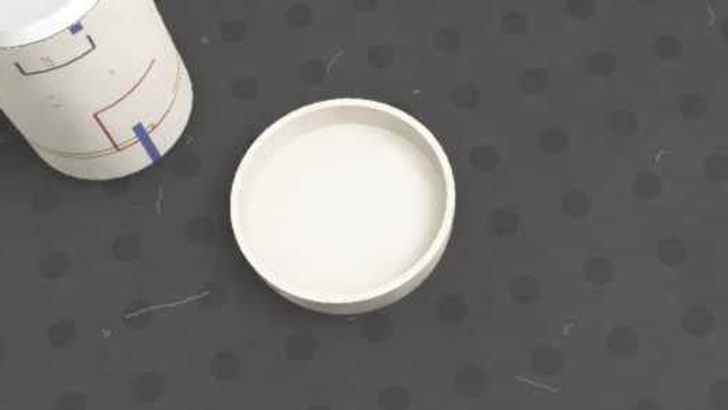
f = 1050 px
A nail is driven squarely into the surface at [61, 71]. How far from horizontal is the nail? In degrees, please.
0 degrees

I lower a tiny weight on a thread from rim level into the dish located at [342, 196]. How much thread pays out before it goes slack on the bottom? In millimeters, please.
15 millimetres

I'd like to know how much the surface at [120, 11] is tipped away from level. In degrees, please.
90 degrees

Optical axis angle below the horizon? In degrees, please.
64 degrees

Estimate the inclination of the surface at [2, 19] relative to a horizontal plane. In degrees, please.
0 degrees

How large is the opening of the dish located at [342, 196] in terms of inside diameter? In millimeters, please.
86 millimetres

